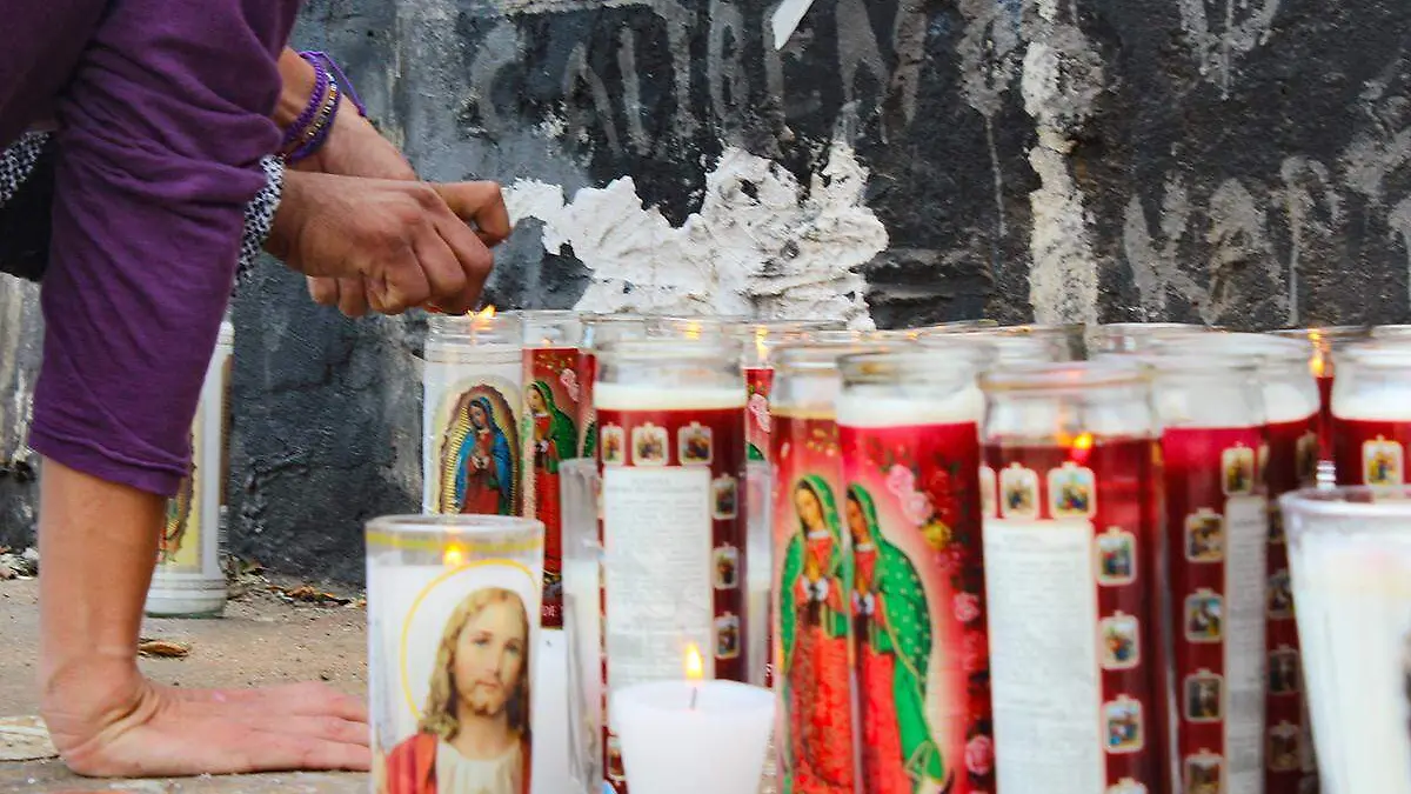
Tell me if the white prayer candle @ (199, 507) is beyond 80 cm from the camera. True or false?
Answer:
true
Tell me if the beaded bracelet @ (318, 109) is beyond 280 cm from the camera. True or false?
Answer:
false
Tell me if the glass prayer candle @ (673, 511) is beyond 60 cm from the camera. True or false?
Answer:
true
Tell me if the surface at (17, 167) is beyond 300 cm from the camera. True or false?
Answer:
false
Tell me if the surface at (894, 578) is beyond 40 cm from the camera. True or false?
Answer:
true
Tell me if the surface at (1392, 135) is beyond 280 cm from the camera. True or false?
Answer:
false
